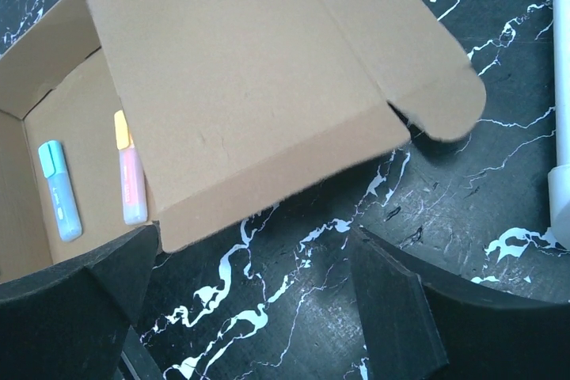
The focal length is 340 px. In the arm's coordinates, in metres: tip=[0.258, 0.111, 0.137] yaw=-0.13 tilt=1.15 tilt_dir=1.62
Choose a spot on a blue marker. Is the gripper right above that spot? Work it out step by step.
Blue marker: at (51, 153)
Spot straight below the gripper: (317, 251)
Offset right in the picture ~ -0.284 m
Offset up in the picture ~ 0.114 m
Picture right, in the arm's axes = (cos(yaw), sin(yaw)) = (cos(-0.13), sin(-0.13)) = (0.992, -0.130)
Picture up, in the arm's axes = (-sin(yaw), cos(yaw)) = (0.130, 0.992)
Move = offset right * picture right + offset up * picture up = -0.284 * (0.992, -0.130) + 0.114 * (0.130, 0.992) = (-0.267, 0.150) m
Target = tip + move = (0.258, 0.111) + (-0.267, 0.150) = (-0.009, 0.261) m
Length of the move = sqrt((-0.267)**2 + 0.150**2) = 0.306 m
Lined up (within 0.02 m)? 0.306 >= 0.02, so no
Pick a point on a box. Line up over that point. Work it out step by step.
Box: at (256, 86)
Spot straight below the gripper: (317, 251)
Offset right in the picture ~ -0.032 m
Offset up in the picture ~ 0.124 m
Picture right, in the arm's axes = (cos(yaw), sin(yaw)) = (cos(-0.13), sin(-0.13)) = (0.992, -0.130)
Picture up, in the arm's axes = (-sin(yaw), cos(yaw)) = (0.130, 0.992)
Move = offset right * picture right + offset up * picture up = -0.032 * (0.992, -0.130) + 0.124 * (0.130, 0.992) = (-0.016, 0.127) m
Target = tip + move = (0.258, 0.111) + (-0.016, 0.127) = (0.242, 0.238) m
Length of the move = sqrt((-0.016)**2 + 0.127**2) = 0.128 m
Lined up to begin with (within 0.02 m)? 0.128 >= 0.02, so no
